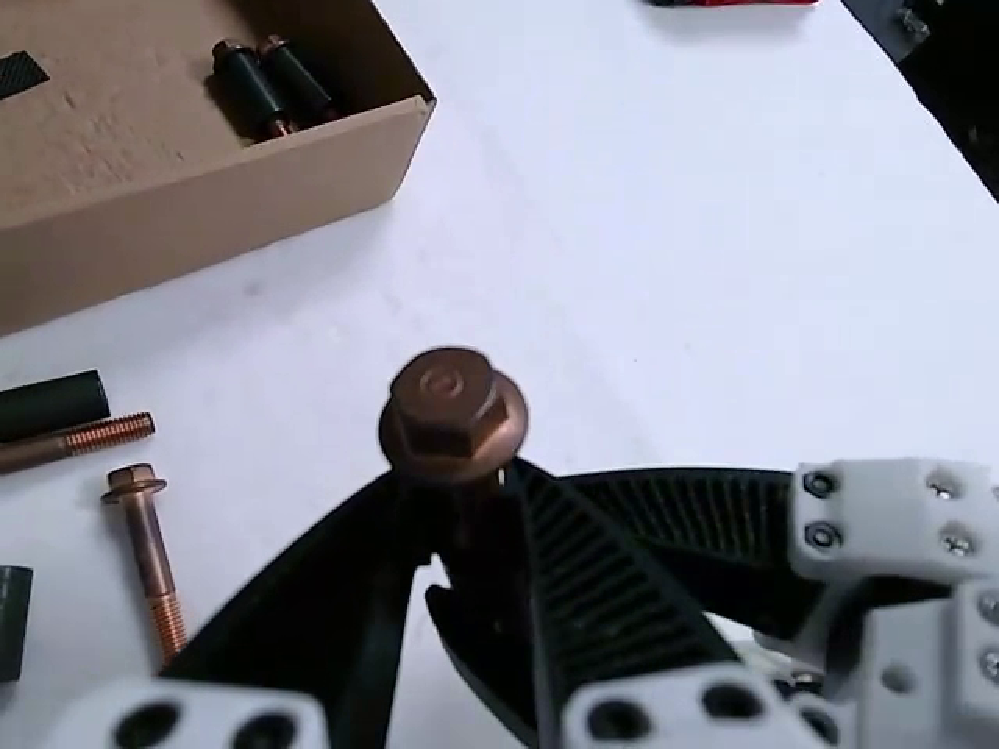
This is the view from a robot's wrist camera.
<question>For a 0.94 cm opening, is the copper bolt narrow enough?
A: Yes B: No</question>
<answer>B: No</answer>
